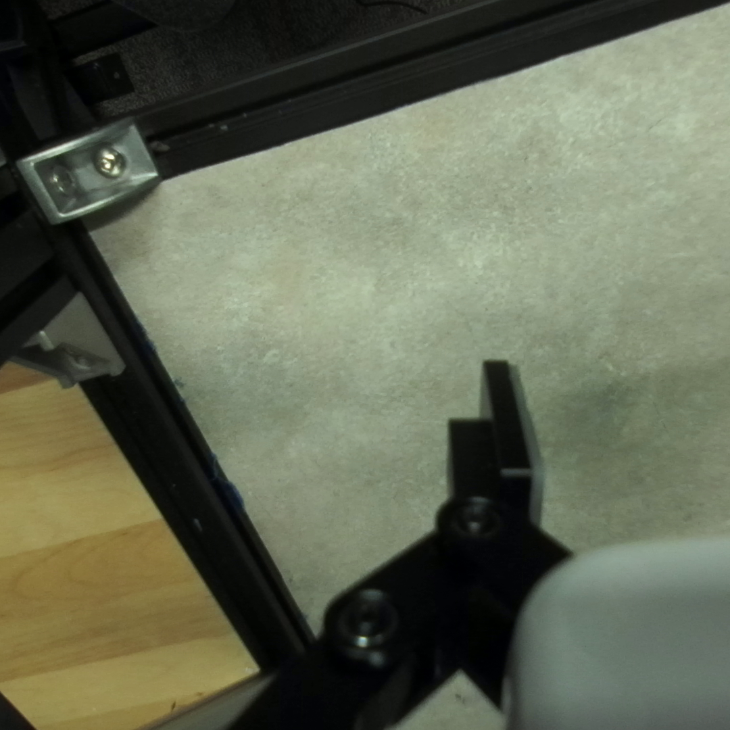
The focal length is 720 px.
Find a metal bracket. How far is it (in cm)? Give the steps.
Location: (92, 171)
Opposite edges: (33, 194), (147, 150)
Size in pixels = √((147 - 33)² + (194 - 150)²) = 122 px
Real size ≈ 3.4 cm
Depth = focal length · real size / size in pixels = 720 · 3.4 / 122 = 20.1 cm
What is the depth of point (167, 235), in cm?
23.1
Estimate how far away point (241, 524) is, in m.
0.29
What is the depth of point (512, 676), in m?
0.07
